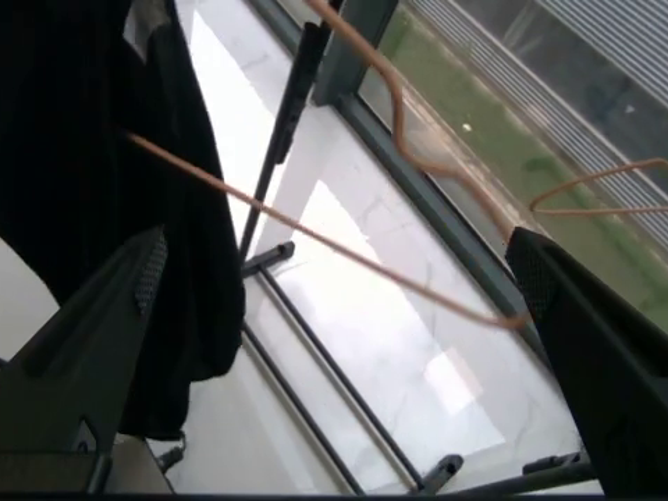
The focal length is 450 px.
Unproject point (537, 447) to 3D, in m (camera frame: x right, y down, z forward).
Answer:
(0.541, 0.525, 1.244)

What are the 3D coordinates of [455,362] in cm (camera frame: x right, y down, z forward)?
(34.0, 31.5, 130.4)

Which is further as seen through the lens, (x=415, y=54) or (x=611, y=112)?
(x=415, y=54)

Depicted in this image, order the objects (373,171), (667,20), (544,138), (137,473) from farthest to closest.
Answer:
(373,171) → (544,138) → (667,20) → (137,473)

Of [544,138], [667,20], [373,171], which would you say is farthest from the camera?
[373,171]

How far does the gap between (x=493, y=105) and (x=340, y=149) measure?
1.740 feet

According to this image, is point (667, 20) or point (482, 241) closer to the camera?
point (667, 20)

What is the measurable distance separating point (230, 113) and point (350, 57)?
0.475 meters

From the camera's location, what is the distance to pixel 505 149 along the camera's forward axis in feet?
4.456

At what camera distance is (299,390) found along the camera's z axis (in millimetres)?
1109

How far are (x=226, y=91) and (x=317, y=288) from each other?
831 mm

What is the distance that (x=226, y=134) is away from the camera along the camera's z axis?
58.61 inches

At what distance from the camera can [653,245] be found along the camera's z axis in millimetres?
1152

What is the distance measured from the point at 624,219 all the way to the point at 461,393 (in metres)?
0.605

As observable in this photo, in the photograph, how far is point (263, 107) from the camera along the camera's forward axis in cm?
162.8

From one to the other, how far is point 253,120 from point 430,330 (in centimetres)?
92.0

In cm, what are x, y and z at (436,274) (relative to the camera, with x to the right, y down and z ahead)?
(31.9, 7.6, 145.8)

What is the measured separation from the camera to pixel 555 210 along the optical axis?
51.40 inches

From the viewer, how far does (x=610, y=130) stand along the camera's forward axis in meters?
1.127

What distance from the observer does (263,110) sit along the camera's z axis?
63.73 inches

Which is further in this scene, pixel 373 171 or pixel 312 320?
pixel 373 171

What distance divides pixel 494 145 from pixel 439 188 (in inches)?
10.29

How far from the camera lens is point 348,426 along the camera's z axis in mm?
1101
